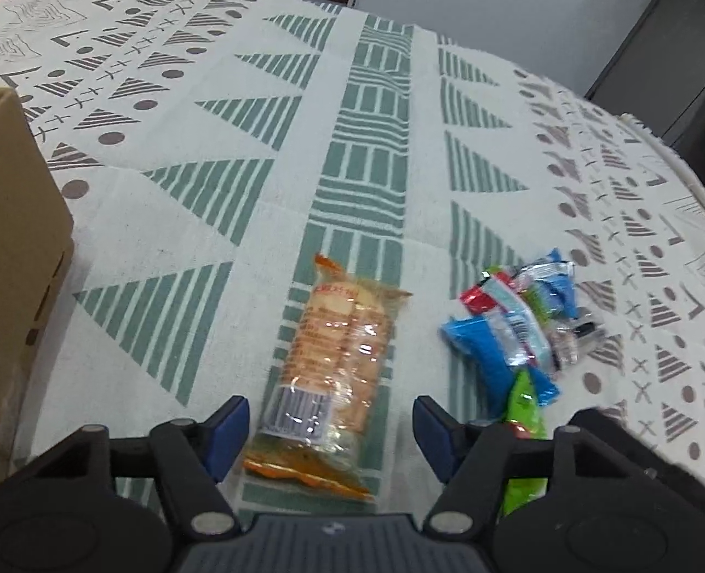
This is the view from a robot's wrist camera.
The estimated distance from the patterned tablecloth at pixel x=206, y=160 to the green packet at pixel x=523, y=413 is 21.1 cm.
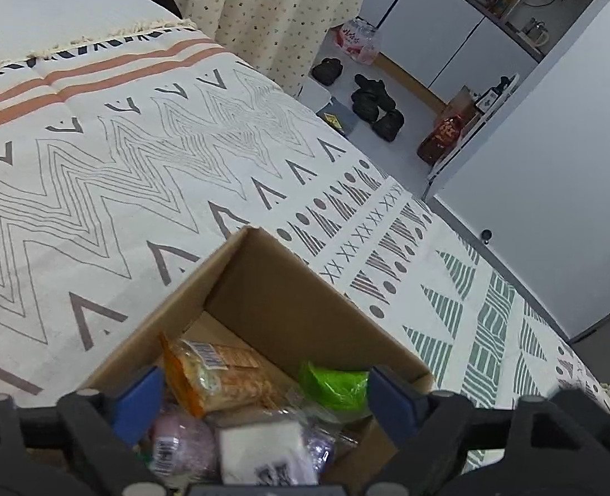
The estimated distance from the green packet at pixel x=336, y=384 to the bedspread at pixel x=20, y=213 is 27.0 cm.
